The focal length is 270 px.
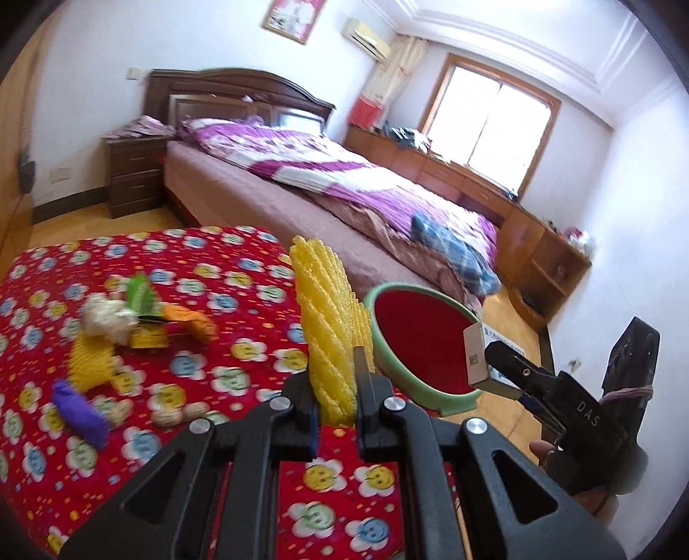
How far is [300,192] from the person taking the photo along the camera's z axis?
3.612ft

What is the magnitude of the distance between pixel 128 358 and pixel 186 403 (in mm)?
88

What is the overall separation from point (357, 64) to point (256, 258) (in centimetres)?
331.8

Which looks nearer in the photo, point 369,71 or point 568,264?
point 568,264

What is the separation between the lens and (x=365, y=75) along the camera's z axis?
264.2cm

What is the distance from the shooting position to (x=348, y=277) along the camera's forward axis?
30.34 inches

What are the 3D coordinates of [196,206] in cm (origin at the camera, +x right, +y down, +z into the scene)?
(-75.3, -40.2, 118.3)

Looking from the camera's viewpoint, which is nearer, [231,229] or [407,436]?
[407,436]

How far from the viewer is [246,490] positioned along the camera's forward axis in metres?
0.041

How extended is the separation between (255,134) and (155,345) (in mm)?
1870

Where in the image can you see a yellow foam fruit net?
(327, 344)

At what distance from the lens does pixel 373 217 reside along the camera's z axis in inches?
34.72

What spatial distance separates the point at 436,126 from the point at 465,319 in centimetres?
347.0

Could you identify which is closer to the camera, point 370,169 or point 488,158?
point 370,169

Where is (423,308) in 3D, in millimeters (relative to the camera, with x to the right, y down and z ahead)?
(160, 45, 495)

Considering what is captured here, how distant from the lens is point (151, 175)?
129.1cm

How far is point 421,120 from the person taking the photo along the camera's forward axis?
2919mm

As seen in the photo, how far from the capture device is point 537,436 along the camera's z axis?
947 mm
